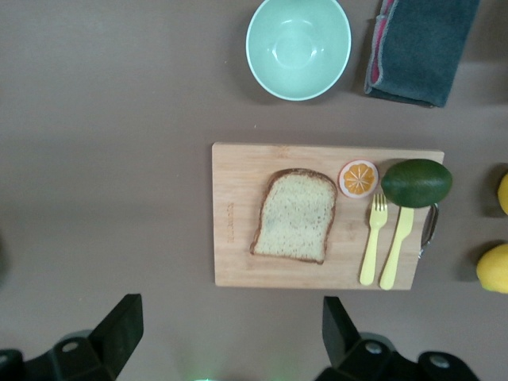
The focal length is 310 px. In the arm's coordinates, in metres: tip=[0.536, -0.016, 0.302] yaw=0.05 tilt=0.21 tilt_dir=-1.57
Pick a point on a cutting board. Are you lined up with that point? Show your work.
Cutting board: at (244, 167)
Spot straight below the gripper: (247, 168)
Gap right in the image ≈ -0.006 m
Gap up in the image ≈ 0.001 m
Image right, in the arm's axes = (cos(yaw), sin(yaw)) = (cos(0.05), sin(0.05)) = (0.999, 0.050)
Image up, in the arm's axes = (-sin(yaw), cos(yaw)) = (-0.050, 0.999)
Move = gap right · image right + gap up · image up = -0.006 · (0.999, 0.050) + 0.001 · (-0.050, 0.999) = (-0.006, 0.001) m
Target = tip + move = (0.536, -0.016) + (-0.006, 0.001) = (0.530, -0.015) m
Length of the move = √((-0.006)² + 0.001²) = 0.006 m
Lined up (within 0.02 m)? 0.006 < 0.02, so yes
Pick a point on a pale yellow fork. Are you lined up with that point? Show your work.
Pale yellow fork: at (378, 218)
Spot straight below the gripper: (247, 168)
Gap right in the image ≈ 0.192 m
Gap up in the image ≈ -0.078 m
Image right, in the arm's axes = (cos(yaw), sin(yaw)) = (cos(0.05), sin(0.05)) = (0.999, 0.050)
Image up, in the arm's axes = (-sin(yaw), cos(yaw)) = (-0.050, 0.999)
Move = gap right · image right + gap up · image up = 0.192 · (0.999, 0.050) + (-0.078) · (-0.050, 0.999) = (0.196, -0.068) m
Target = tip + move = (0.536, -0.016) + (0.196, -0.068) = (0.732, -0.084) m
Length of the move = √(0.196² + (-0.068)²) = 0.207 m
Lined up (within 0.02 m)? 0.207 ≥ 0.02, so no
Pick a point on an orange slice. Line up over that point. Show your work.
Orange slice: at (359, 176)
Spot straight below the gripper: (247, 168)
Gap right in the image ≈ 0.159 m
Gap up in the image ≈ -0.013 m
Image right, in the arm's axes = (cos(yaw), sin(yaw)) = (cos(0.05), sin(0.05)) = (0.999, 0.050)
Image up, in the arm's axes = (-sin(yaw), cos(yaw)) = (-0.050, 0.999)
Move = gap right · image right + gap up · image up = 0.159 · (0.999, 0.050) + (-0.013) · (-0.050, 0.999) = (0.159, -0.005) m
Target = tip + move = (0.536, -0.016) + (0.159, -0.005) = (0.695, -0.021) m
Length of the move = √(0.159² + (-0.005)²) = 0.159 m
Already lined up (within 0.02 m)? 0.159 ≥ 0.02, so no
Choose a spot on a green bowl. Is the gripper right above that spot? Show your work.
Green bowl: at (298, 39)
Spot straight below the gripper: (247, 168)
Gap right in the image ≈ 0.066 m
Gap up in the image ≈ 0.167 m
Image right, in the arm's axes = (cos(yaw), sin(yaw)) = (cos(0.05), sin(0.05)) = (0.999, 0.050)
Image up, in the arm's axes = (-sin(yaw), cos(yaw)) = (-0.050, 0.999)
Move = gap right · image right + gap up · image up = 0.066 · (0.999, 0.050) + 0.167 · (-0.050, 0.999) = (0.058, 0.170) m
Target = tip + move = (0.536, -0.016) + (0.058, 0.170) = (0.594, 0.154) m
Length of the move = √(0.058² + 0.170²) = 0.180 m
Lined up (within 0.02 m)? 0.180 ≥ 0.02, so no
